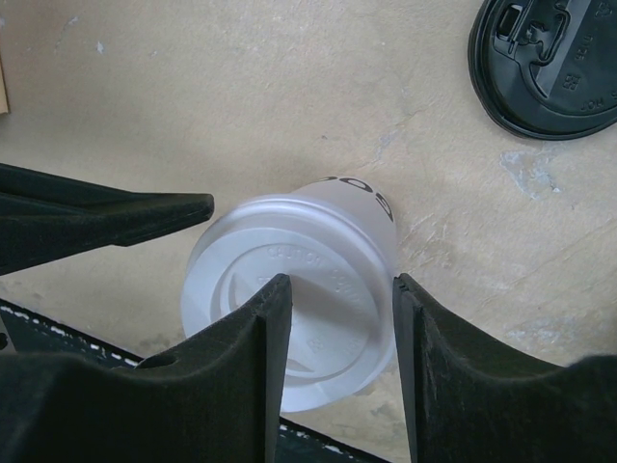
Which is closest to the camera between the surface at [313, 305] and the surface at [343, 138]?
Answer: surface at [313, 305]
How far does the camera sit from the surface at [253, 132], in centimetres?
Answer: 26.3
How far off is the surface at [258, 412] from whoever took this picture, in centimetres?
Answer: 9.1
Tell me the distance from the camera to the surface at [584, 284]. [centimetres]
Answer: 23.3
So how far is the surface at [343, 138] from the surface at [313, 305], in centimetres?
Answer: 12.5
